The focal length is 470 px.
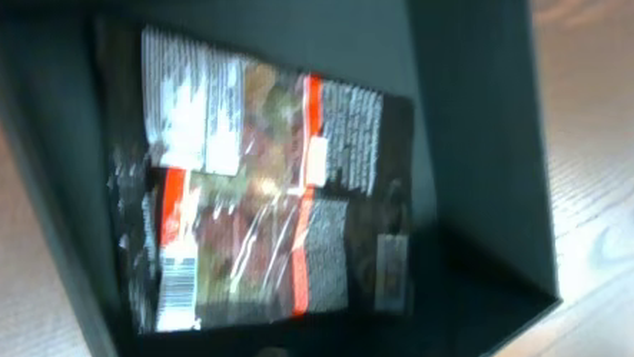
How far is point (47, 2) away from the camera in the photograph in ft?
0.552

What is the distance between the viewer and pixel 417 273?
0.898 feet

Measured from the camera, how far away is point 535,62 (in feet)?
0.662

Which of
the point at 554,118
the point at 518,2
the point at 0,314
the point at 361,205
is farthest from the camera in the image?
the point at 554,118

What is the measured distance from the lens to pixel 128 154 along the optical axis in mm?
180

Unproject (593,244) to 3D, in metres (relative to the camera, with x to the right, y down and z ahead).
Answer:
(0.244, 0.058, 0.389)

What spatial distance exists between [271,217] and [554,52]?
10.24 inches

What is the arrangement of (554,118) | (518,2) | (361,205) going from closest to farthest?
(518,2), (361,205), (554,118)

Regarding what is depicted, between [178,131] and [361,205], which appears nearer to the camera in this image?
[178,131]

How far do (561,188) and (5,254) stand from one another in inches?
14.05

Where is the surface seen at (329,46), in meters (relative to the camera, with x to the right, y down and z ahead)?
(0.007, -0.065, 0.236)

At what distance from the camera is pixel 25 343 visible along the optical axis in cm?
17.7

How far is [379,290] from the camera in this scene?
9.87 inches

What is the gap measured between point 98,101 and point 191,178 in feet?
0.146

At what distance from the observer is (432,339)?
224 millimetres

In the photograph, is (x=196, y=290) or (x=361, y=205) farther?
(x=361, y=205)

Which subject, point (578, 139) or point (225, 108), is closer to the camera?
point (225, 108)

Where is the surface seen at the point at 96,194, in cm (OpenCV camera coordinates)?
(-8.5, 0.6, 18.6)

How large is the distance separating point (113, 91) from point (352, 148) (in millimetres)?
112

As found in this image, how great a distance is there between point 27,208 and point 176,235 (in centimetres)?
5.2

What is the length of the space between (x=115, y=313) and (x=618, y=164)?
42.1 cm

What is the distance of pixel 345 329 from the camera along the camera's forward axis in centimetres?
25.0

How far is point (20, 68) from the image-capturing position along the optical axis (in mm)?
172
